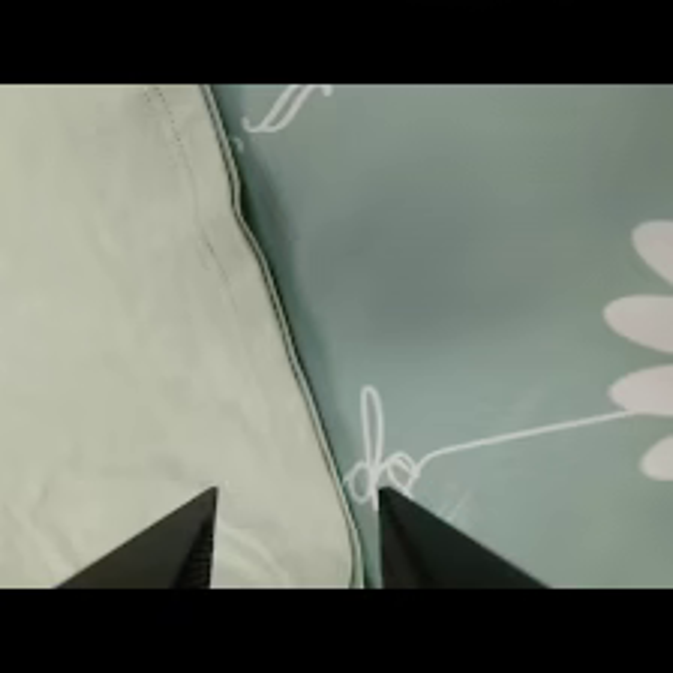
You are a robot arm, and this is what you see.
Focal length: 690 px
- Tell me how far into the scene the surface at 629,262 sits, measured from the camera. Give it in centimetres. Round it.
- Roughly 17 cm.
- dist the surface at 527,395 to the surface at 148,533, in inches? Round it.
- Roughly 5 in in a straight line.
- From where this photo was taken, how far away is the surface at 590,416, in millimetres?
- I'd say 194 mm.
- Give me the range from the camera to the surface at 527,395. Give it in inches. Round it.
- Depth: 8 in.
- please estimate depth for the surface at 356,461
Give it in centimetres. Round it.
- Looks like 25 cm.
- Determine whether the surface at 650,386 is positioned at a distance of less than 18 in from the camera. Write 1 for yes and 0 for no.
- 1
